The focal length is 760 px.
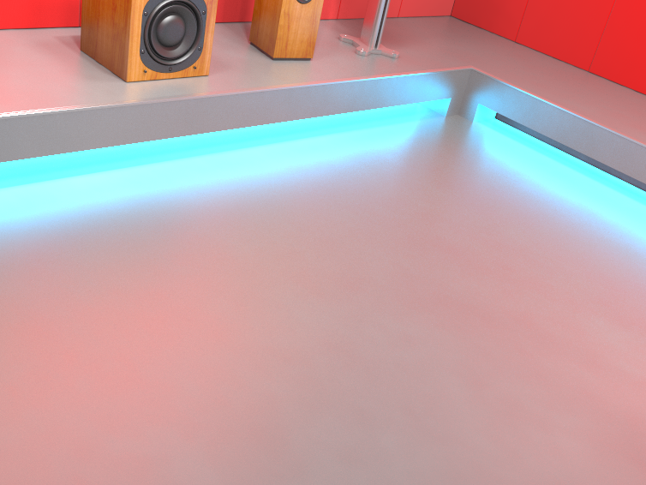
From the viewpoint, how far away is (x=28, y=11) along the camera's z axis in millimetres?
2980

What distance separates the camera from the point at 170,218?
2.45 metres

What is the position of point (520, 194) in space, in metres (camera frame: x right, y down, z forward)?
(0.83, -0.20, 3.19)

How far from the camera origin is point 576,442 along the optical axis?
6.21ft

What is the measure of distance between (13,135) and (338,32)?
2039 millimetres

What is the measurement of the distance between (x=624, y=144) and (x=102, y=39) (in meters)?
2.21

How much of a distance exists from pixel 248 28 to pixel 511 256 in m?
1.76

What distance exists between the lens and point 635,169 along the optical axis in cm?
332

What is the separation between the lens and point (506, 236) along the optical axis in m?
2.82

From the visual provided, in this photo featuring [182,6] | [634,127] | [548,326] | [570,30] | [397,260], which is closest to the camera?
[548,326]

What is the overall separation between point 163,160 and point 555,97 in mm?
1937

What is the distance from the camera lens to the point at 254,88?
9.57ft

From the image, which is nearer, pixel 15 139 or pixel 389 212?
pixel 15 139

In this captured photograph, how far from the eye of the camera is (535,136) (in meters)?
3.86

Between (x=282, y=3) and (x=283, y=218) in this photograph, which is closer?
(x=283, y=218)

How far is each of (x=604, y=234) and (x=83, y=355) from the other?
209 cm

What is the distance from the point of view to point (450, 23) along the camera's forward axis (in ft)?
15.1

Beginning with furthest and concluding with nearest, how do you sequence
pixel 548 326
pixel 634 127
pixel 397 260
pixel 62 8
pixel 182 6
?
pixel 634 127
pixel 62 8
pixel 182 6
pixel 397 260
pixel 548 326

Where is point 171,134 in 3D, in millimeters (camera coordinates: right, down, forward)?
(-546, -388, 2741)

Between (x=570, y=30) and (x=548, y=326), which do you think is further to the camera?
(x=570, y=30)

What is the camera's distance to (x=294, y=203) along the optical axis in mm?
2714

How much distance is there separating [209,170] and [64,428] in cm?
138

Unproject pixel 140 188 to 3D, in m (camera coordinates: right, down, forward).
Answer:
(-0.62, -0.18, 2.58)
